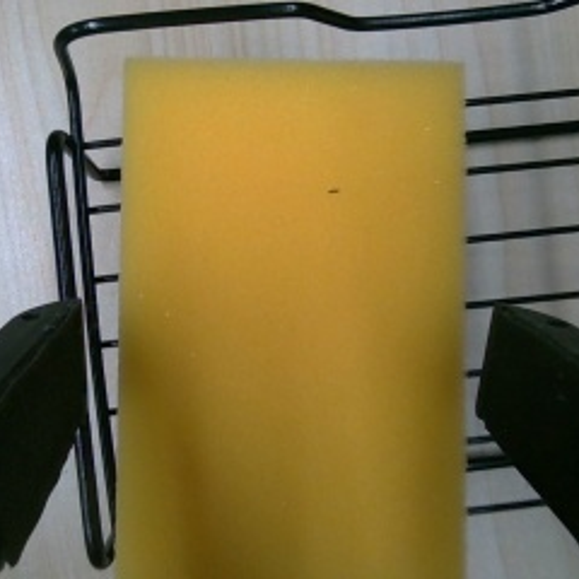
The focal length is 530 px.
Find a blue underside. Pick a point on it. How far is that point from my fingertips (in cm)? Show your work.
Where the fingertips would meet: pixel (272, 319), depth ≈ 11.2 cm
Blue underside: pixel (295, 314), depth ≈ 10.4 cm
Forward = object depth - fingertip depth = 10.4 - 11.2 = -0.8 cm
Right of the fingertips ≈ 0.4 cm
Down from the fingertips ≈ -0.1 cm
Distance = √(forward² + right² + down²) = √((-0.8)² + 0.4² + (-0.1)²) = 0.9 cm
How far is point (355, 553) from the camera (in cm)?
10.3
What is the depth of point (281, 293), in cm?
10.4
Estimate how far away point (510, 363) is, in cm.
8.1
